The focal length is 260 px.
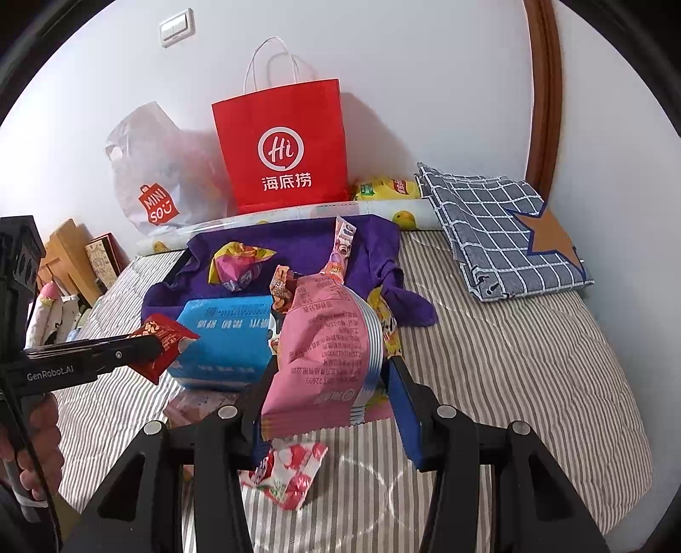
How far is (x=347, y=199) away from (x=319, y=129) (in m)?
0.14

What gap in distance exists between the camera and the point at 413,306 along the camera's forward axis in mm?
286

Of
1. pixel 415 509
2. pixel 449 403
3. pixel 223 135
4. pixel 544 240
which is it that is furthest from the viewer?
pixel 223 135

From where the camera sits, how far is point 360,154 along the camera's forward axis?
504 mm

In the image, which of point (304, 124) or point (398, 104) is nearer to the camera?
point (304, 124)

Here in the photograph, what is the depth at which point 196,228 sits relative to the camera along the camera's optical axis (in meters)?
0.45

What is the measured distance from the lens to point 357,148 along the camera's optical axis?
496 millimetres

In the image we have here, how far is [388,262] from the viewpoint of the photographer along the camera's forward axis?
315 mm

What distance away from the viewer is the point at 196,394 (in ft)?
0.72

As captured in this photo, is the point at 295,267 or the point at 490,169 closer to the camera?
the point at 295,267

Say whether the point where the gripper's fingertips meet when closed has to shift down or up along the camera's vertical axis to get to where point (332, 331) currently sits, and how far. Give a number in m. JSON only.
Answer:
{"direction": "up", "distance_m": 0.023}

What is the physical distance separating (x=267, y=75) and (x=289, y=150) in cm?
20.2

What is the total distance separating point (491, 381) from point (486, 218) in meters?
0.29

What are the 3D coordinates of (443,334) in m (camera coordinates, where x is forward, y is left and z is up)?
(0.276, -0.120, -0.043)

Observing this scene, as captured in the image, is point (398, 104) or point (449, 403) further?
point (398, 104)

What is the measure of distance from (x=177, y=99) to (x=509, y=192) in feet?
2.45

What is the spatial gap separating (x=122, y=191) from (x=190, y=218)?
196mm

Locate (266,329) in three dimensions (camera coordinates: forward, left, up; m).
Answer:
(0.222, 0.060, -0.030)

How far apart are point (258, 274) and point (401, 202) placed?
0.893ft

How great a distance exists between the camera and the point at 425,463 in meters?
0.06

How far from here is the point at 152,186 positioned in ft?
1.31

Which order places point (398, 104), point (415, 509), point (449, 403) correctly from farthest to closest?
point (398, 104) → point (449, 403) → point (415, 509)

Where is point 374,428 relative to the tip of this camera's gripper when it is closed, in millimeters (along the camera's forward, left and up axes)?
(75, -32, -78)

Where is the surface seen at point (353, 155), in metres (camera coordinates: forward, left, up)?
(0.508, -0.037, 0.301)

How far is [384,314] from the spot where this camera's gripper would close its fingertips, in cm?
10.1

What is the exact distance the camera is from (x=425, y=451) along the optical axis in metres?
0.06

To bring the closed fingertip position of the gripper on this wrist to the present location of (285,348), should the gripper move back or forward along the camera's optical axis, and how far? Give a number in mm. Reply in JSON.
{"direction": "back", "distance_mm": 32}
